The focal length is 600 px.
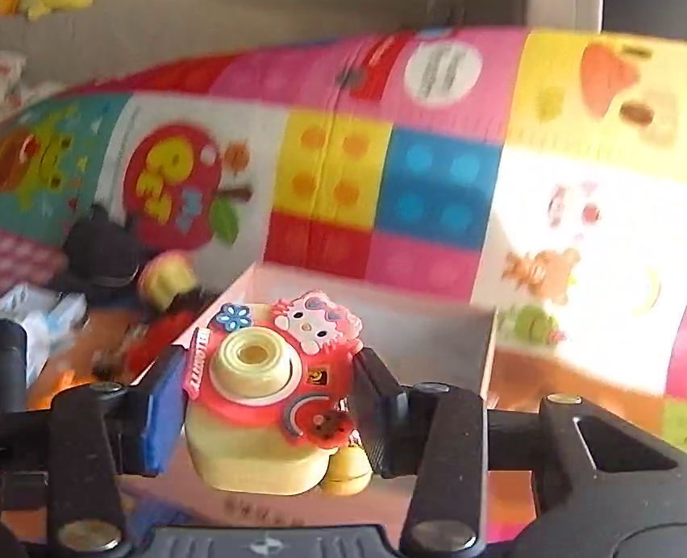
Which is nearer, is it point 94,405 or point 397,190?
point 94,405

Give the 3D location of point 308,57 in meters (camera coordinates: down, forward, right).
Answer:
(-0.221, 0.575, -0.032)

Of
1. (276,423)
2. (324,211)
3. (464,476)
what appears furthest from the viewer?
(324,211)

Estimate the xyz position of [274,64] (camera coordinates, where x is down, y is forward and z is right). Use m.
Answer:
(-0.216, 0.579, -0.067)

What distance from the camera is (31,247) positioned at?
60.2 cm

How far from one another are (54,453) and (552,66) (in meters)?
0.531

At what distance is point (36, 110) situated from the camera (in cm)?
65.9

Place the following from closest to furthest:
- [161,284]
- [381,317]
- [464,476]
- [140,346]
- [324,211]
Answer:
1. [464,476]
2. [140,346]
3. [381,317]
4. [161,284]
5. [324,211]

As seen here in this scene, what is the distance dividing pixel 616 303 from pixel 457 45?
0.927 feet

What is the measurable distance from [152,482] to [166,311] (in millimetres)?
198

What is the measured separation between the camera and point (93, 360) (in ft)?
1.490

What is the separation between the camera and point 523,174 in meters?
0.490

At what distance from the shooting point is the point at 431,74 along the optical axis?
0.526 meters

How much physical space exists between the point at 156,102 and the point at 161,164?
0.239 ft

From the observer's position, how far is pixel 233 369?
129mm

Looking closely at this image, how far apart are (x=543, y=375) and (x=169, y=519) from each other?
1.009 ft

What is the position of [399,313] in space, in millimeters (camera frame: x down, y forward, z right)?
(26, 453, 42)

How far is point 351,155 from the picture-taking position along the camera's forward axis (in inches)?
20.84

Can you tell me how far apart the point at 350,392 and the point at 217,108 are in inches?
19.60

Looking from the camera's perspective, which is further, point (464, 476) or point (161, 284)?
point (161, 284)

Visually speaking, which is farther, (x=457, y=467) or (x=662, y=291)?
(x=662, y=291)

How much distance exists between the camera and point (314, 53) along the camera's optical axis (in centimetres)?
58.1

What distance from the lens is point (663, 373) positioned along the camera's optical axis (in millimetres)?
491
